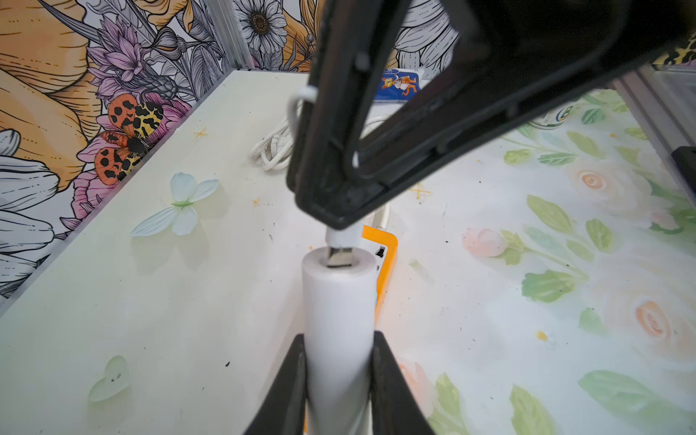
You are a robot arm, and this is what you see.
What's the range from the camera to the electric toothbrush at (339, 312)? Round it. 0.07 m.
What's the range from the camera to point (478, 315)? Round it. 0.23 m.
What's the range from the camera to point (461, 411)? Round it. 0.19 m.
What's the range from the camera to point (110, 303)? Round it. 0.27 m.
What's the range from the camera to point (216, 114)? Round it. 0.46 m.
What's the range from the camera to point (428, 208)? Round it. 0.30 m.
